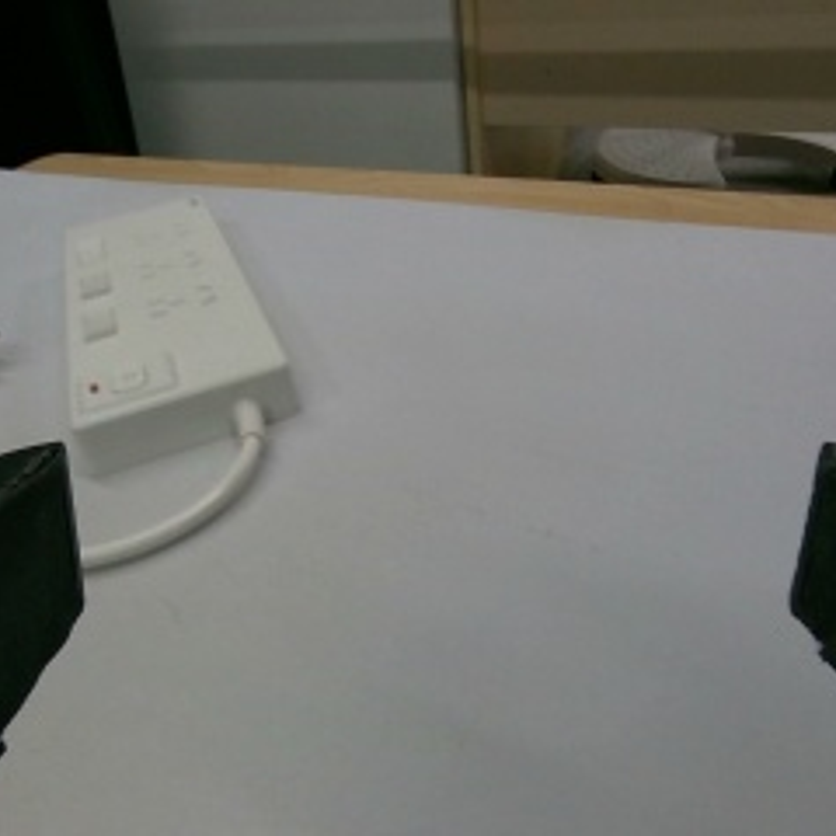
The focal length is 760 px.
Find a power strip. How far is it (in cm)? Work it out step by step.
Position in the image: (172, 343)
Endpoints: (72, 355), (256, 305)
Size in the image = sqrt((256 - 72)^2 + (355 - 305)^2) = 191 px
True size ≈ 8.1 cm
Distance = focal length * true size / size in the image = 760 * 8.1 / 191 = 32.2 cm
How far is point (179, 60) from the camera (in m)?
1.748
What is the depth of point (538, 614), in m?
0.213
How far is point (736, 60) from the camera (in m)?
1.266
